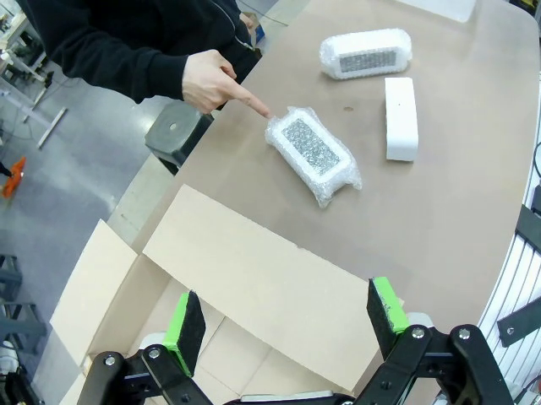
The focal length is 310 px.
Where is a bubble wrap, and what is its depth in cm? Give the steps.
Pixel: (316, 155)
Endpoints: (295, 170), (335, 138)
Size in pixels = sqrt((335 - 295)**2 + (170 - 138)**2) = 51 px
Real size ~ 8.1 cm
Distance from the camera = focal length * real size / size in pixels = 310 * 8.1 / 51 = 49.2 cm
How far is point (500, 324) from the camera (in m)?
0.442
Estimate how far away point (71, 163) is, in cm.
208.4
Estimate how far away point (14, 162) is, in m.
2.452
